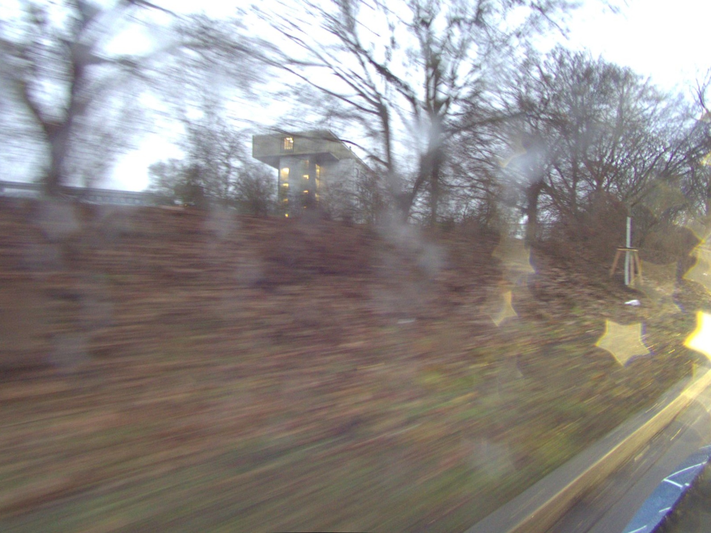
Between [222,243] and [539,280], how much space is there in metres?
8.53

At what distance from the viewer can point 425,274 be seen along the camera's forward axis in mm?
8537

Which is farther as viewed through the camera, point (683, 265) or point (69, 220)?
point (683, 265)

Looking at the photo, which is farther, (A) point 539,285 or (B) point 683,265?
(B) point 683,265

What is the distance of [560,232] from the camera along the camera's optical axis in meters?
16.2

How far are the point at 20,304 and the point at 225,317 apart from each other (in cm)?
207

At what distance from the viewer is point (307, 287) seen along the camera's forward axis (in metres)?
6.53

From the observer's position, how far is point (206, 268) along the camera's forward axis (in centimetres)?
628

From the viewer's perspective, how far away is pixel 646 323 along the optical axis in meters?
9.83

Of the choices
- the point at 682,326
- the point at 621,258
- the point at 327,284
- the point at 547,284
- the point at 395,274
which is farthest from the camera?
the point at 621,258

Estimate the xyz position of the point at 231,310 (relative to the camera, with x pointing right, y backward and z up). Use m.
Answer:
(-1.53, -5.34, -0.52)

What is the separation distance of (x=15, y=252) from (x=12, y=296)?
1.01 m

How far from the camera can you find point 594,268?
15057mm

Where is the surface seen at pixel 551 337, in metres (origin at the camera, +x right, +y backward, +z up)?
(3.14, -7.39, -1.11)

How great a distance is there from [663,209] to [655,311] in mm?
23346

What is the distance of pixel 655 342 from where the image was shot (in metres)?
7.81

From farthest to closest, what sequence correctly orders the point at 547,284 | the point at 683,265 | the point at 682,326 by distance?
the point at 683,265 > the point at 547,284 > the point at 682,326

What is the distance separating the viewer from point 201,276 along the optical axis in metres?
5.99

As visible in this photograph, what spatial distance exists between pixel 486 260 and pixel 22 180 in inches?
373

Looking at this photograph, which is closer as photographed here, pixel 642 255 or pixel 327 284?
pixel 327 284

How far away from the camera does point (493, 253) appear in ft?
38.0

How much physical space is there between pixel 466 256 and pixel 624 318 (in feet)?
11.5

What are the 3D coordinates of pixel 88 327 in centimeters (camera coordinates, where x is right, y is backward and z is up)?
(-254, -403, -56)
